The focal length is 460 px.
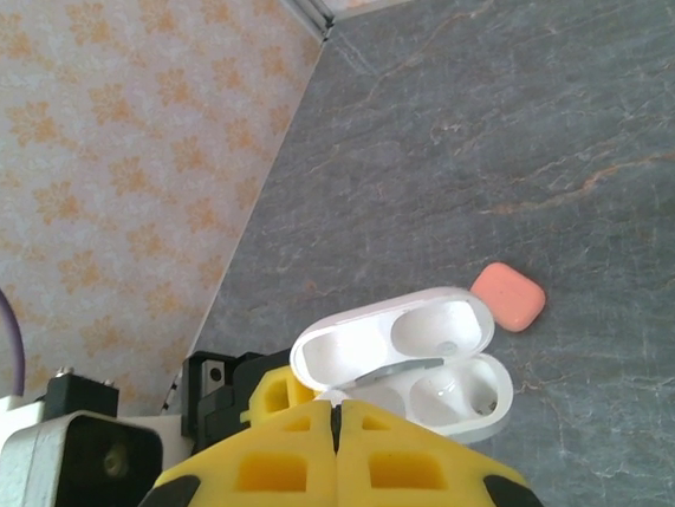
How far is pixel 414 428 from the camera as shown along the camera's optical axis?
3.03 inches

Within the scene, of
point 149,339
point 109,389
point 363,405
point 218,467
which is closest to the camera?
point 218,467

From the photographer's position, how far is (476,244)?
44.0 centimetres

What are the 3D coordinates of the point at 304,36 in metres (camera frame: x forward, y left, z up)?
(0.805, 0.058, 0.383)

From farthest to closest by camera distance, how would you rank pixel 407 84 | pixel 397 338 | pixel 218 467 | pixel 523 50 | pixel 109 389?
pixel 407 84 > pixel 523 50 > pixel 109 389 > pixel 397 338 > pixel 218 467

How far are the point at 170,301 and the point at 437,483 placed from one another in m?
0.690

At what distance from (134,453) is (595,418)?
316 mm

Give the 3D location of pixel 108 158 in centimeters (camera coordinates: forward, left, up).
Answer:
(60.8, 30.4, 12.5)

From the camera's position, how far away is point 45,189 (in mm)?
562

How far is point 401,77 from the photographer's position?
1.960 feet

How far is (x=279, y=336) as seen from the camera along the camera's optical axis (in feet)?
1.824

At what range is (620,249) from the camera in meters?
0.360

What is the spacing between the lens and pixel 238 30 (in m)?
0.714

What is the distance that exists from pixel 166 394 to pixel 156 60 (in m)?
0.493

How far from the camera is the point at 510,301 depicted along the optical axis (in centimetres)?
37.9

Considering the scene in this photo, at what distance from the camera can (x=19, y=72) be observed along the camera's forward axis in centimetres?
52.5

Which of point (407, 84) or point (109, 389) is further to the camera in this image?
point (407, 84)

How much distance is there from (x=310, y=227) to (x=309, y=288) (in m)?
0.086

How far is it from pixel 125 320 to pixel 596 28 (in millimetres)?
675

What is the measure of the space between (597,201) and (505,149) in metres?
0.109

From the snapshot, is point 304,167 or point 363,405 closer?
point 363,405

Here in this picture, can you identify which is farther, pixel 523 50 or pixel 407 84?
pixel 407 84

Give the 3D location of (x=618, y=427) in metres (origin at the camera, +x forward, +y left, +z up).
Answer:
(0.318, -0.195, -0.121)
